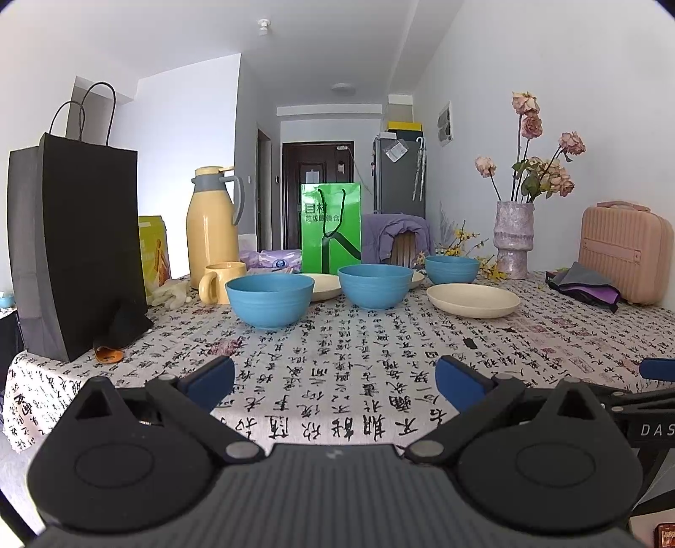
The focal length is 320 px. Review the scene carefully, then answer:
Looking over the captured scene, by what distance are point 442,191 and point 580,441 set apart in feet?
9.799

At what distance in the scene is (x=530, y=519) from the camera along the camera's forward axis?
3.3 cm

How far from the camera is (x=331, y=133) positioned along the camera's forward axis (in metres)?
4.838

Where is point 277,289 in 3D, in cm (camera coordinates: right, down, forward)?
(-10.9, 1.6, 57.6)

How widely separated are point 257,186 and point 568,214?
3.605 m

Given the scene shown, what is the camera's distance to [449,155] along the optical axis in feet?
8.034

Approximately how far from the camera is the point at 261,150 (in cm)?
412.9

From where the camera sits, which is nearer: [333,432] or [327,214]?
[333,432]

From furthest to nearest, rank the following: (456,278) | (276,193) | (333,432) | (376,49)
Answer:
(276,193)
(376,49)
(456,278)
(333,432)

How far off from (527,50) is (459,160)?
1243 mm

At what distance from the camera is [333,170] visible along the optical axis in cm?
504.0

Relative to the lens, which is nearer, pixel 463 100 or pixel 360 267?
pixel 360 267

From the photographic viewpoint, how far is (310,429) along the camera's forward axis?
0.878ft

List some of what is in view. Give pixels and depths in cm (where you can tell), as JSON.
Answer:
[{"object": "black paper bag", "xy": [76, 249], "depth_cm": 35.0}, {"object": "pink case", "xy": [625, 253]}, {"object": "green bag", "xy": [330, 227], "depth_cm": 89.5}, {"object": "yellow thermos", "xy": [212, 227], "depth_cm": 73.0}, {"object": "cream plate", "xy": [473, 299]}]

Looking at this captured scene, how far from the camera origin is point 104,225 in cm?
42.2

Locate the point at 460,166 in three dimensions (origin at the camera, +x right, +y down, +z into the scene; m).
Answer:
(0.967, -0.894, 2.224)

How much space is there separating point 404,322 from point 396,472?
493 millimetres

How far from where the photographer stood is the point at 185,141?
9.267 feet
